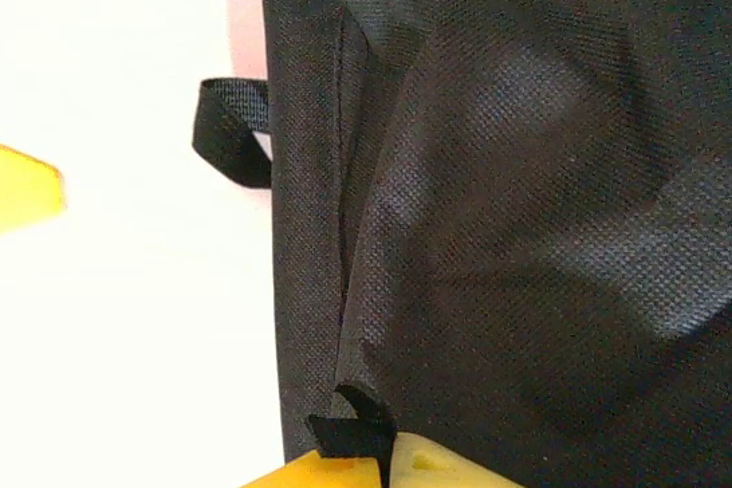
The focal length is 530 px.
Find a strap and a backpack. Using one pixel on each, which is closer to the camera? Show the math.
Strap: pixel (233, 107), depth ≈ 23.7 cm
Backpack: pixel (536, 177), depth ≈ 12.5 cm
Compare the depths: 12.5 < 23.7
Answer: backpack
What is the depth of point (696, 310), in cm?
11.0
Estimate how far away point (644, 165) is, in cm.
11.8
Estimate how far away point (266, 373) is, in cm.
24.1
